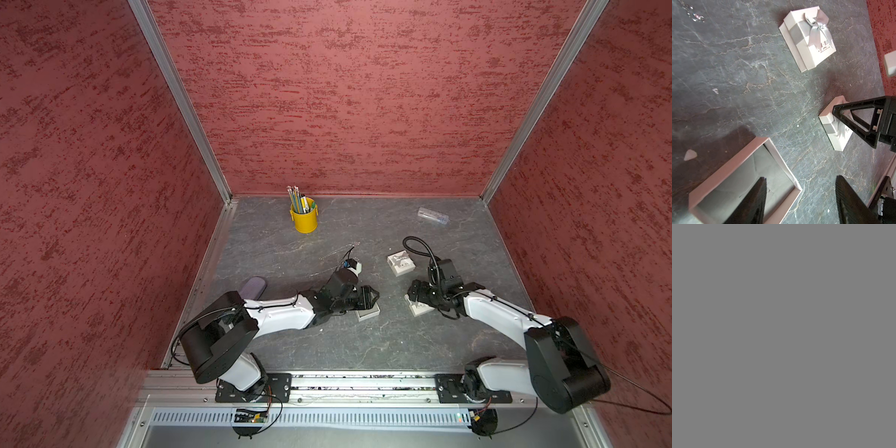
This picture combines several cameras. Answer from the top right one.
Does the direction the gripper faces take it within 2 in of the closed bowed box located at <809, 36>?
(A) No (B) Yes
A
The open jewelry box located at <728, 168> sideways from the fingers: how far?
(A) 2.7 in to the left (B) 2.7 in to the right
A
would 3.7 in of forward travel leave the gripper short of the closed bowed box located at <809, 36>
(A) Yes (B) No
A
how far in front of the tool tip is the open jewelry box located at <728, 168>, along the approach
0.8 in
